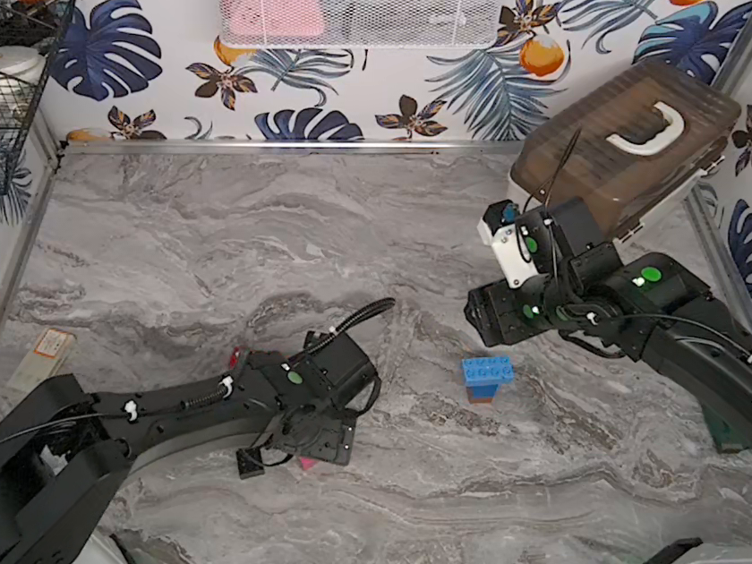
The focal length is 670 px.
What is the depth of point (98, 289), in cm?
105.2
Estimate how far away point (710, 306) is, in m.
0.529
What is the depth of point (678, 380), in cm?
52.7
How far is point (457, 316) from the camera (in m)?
1.021
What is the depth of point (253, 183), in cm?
119.4
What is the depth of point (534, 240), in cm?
62.7
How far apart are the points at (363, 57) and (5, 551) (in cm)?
89.4
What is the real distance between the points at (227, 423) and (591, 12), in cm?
86.4
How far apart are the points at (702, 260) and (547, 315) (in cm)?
59.2
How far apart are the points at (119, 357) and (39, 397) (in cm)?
52.0
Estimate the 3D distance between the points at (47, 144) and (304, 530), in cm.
82.0
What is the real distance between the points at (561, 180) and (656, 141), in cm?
14.2
